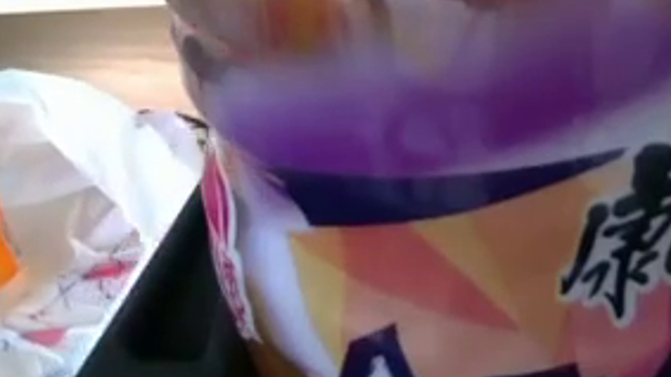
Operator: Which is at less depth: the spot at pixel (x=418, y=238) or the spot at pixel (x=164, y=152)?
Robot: The spot at pixel (x=418, y=238)
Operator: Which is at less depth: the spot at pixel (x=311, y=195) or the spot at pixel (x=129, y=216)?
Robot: The spot at pixel (x=311, y=195)
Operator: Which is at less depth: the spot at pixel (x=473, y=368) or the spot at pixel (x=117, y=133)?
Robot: The spot at pixel (x=473, y=368)
